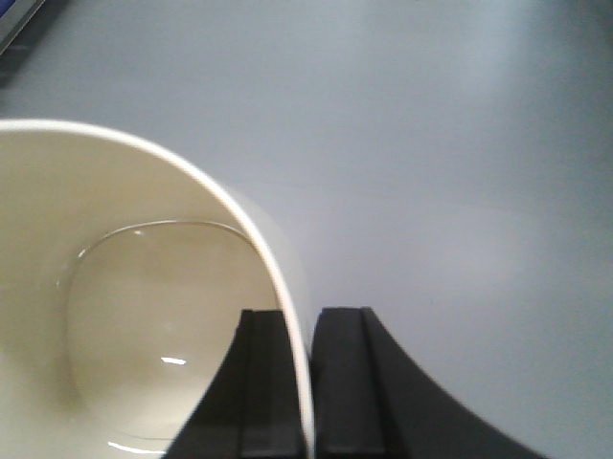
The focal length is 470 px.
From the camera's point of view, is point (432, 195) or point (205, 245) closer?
point (205, 245)

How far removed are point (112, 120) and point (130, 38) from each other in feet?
1.61

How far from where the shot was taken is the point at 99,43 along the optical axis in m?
1.89

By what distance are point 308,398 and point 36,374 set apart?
0.391 feet

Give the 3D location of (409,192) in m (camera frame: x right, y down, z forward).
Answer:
(0.305, -0.061, 1.427)

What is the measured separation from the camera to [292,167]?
148.2 cm

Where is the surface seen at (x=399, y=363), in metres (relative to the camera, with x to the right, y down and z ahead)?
(0.018, 0.029, 0.091)

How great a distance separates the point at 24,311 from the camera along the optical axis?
0.16 meters

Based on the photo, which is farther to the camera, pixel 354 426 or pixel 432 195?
pixel 432 195

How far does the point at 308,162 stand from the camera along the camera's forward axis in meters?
1.50

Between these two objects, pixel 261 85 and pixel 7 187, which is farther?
pixel 261 85

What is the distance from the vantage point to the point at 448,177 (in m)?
1.46

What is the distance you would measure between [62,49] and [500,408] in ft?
6.28

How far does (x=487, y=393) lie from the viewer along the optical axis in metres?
1.07

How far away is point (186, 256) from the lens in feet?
0.56

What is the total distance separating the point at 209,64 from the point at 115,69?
1.131ft

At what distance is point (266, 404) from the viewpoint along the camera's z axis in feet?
0.27
